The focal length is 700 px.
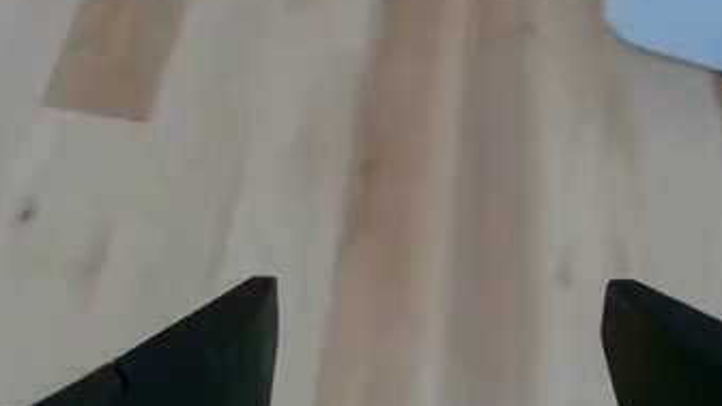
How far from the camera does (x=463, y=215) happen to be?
11.64 inches

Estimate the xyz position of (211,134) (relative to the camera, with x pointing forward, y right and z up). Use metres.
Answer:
(0.300, -0.064, 0.030)

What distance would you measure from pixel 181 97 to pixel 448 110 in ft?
0.393

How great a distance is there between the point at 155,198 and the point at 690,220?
231 millimetres

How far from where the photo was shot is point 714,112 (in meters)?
0.337

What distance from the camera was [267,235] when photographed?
28.2cm

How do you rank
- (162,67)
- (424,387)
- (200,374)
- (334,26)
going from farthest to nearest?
(334,26)
(162,67)
(424,387)
(200,374)

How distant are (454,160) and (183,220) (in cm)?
11.8

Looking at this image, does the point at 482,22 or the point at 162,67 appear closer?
the point at 162,67

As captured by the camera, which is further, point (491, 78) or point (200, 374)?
point (491, 78)

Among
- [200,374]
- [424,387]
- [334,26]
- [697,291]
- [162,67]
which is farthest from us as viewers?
[334,26]

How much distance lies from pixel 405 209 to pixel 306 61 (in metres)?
0.087

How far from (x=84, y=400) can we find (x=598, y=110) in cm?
30.4

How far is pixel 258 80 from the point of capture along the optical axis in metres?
0.317

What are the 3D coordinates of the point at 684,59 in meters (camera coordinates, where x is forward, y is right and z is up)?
(0.345, 0.163, 0.072)

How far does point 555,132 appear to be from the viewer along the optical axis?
1.053 feet

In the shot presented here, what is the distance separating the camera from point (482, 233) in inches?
11.52

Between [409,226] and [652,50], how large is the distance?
0.541 feet

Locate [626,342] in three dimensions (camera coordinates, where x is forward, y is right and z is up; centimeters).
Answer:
(9.7, 3.7, -1.9)

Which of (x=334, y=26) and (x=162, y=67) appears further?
(x=334, y=26)

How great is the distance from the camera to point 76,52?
312 mm

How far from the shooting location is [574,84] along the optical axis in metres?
0.335

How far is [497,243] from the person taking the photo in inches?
11.45
